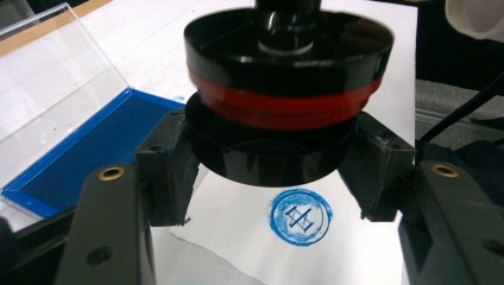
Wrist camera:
**Question:** How wide should I open the fingers to get around the stamp?
(A) 41 millimeters (B) 134 millimeters (C) 23 millimeters (D) 74 millimeters
**Answer:** A

**Question:** Compute the depth of the stamp in camera coordinates.
(A) 96 millimeters (B) 185 millimeters
**Answer:** B

